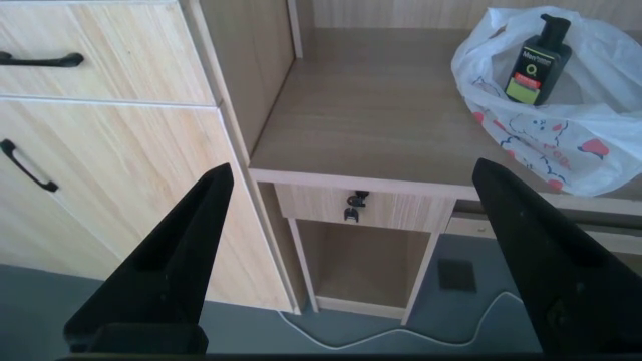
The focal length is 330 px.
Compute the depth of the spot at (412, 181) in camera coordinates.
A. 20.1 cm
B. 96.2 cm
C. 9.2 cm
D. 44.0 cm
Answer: D
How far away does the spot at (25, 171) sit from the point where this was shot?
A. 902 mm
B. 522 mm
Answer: B
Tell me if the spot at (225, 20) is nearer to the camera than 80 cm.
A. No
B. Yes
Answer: B
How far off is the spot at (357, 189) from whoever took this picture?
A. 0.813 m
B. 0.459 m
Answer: B
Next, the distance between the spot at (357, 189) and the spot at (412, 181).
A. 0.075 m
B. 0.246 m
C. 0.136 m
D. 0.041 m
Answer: A
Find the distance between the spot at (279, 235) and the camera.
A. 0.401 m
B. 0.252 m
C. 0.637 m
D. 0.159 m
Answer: C
